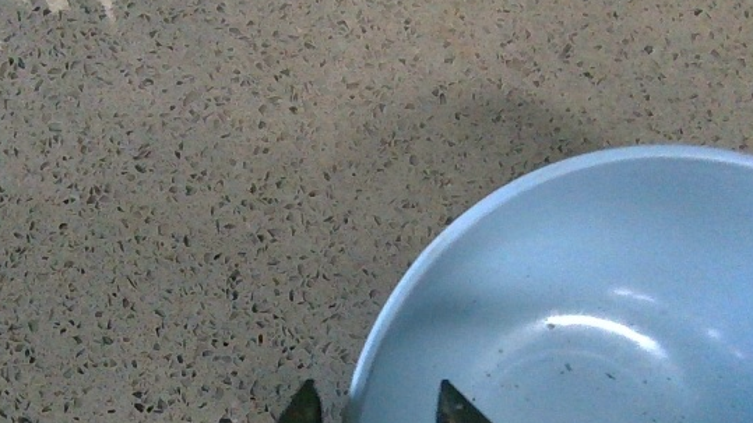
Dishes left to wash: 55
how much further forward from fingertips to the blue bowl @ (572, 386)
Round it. roughly 0.04 m
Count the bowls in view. There is one bowl in view.
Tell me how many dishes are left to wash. There are 55 dishes left to wash.
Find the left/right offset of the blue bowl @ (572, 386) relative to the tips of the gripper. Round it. 0.06 m to the right
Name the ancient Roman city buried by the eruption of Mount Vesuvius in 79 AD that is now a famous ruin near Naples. Pompeii
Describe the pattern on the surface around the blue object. The surface is speckled with many small dark flecks on a grey-brown background.
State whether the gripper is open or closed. The gripper is open.
